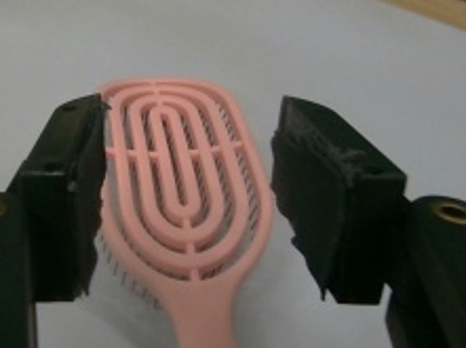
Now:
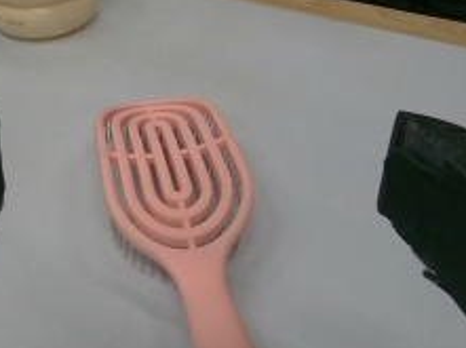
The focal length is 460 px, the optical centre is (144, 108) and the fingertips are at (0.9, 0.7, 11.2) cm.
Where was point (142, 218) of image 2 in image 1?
[137, 234]
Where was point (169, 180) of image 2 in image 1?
[174, 188]
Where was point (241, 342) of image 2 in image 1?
out of view
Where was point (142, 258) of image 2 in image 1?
[133, 282]
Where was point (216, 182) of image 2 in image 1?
[229, 198]
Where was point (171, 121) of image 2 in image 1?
[181, 110]
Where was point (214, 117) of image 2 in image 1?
[230, 109]
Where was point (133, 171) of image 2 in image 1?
[132, 173]
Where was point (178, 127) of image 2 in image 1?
[188, 119]
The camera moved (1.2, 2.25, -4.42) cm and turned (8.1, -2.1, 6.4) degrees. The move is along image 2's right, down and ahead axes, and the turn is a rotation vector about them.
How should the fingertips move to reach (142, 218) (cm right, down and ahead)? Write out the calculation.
In image 1: (137, 234)
Lens distortion: small
Without the rotation = (137, 234) rotated by (-8.1, 2.1, -6.4) degrees = (173, 306)
Disparity in y = 306 − 218 = 88 px
Pixels from centre = 306 − 108 = 198 px
Depth = (focal length × move down − pixels from centre × move ahead) / disparity = (460 × 2.25 − 198 × (-4.42)) / 88 = (1035 − (-875.16)) / 88 = 1910.16 / 88 = 21.7 cm
Right of the camera = (x − centre x) × depth / focal length = (142 − 144) × 21.7 / 460 = -0.1 cm
Down from the camera = (y − centre y) × depth / focal length = (218 − 108) × 21.7 / 460 = 5.2 cm
Offset = (right, down, depth) − fingertips = (-0.1, 5.2, 21.7) − (0.9, 0.7, 11.2) = (-1.0, 4.5, 10.5) cm
Would the fingertips close on that exact spot? no
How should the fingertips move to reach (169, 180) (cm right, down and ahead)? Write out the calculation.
In image 1: (174, 188)
Lens distortion: small
Without the rotation = (174, 188) rotated by (-8.1, 2.1, -6.4) degrees = (205, 252)
Disparity in y = 252 − 180 = 72 px
Pixels from centre = 252 − 108 = 144 px
Depth = (focal length × move down − pixels from centre × move ahead) / disparity = (460 × 2.25 − 144 × (-4.42)) / 72 = (1035 − (-636.48)) / 72 = 1671.48 / 72 = 23.2 cm
Right of the camera = (x − centre x) × depth / focal length = (169 − 144) × 23.2 / 460 = 1.3 cm
Down from the camera = (y − centre y) × depth / focal length = (180 − 108) × 23.2 / 460 = 3.6 cm
Offset = (right, down, depth) − fingertips = (1.3, 3.6, 23.2) − (0.9, 0.7, 11.2) = (0.4, 2.9, 12.0) cm
Would the fingertips close on that exact spot? no
